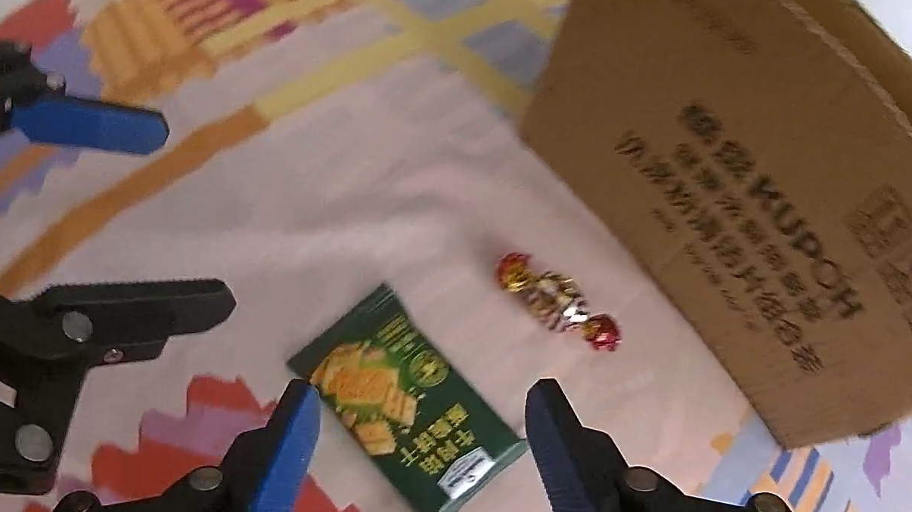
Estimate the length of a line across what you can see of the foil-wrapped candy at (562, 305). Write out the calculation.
Actual size ≈ 6.2 cm
Opposite edges: (502, 258), (616, 347)
Size in the image = √((616 - 502)² + (347 - 258)²) = 145 px
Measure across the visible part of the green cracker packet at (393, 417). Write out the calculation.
Actual size ≈ 4.5 cm
Opposite edges: (360, 445), (453, 368)
Size in the image = √((453 - 360)² + (445 - 368)²) = 121 px
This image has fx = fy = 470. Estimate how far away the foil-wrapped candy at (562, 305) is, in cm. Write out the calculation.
Depth = focal length · actual size / size in the image = 470 · 6.2 / 145 = 20.1 cm
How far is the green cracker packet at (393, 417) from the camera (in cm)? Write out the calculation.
Depth = focal length · actual size / size in the image = 470 · 4.5 / 121 = 17.5 cm
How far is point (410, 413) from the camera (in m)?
0.165
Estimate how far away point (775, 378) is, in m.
0.164
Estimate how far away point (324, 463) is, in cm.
16.3
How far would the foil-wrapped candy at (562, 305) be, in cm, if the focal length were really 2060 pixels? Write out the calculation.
Depth = focal length · actual size / size in the image = 2060 · 6.2 / 145 = 88.1 cm
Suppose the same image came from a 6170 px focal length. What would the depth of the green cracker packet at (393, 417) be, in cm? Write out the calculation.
Depth = focal length · actual size / size in the image = 6170 · 4.5 / 121 = 229.5 cm
